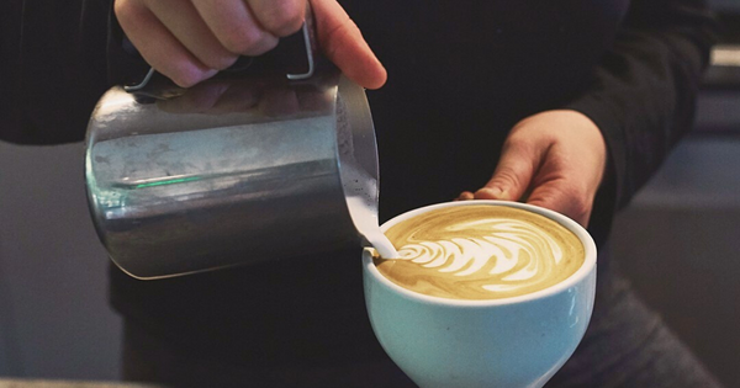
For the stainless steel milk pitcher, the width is 3.2 inches.
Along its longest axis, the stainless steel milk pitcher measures 5.0 inches.
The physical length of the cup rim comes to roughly 3.9 inches.
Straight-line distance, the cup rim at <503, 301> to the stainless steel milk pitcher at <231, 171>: 5.1 inches.
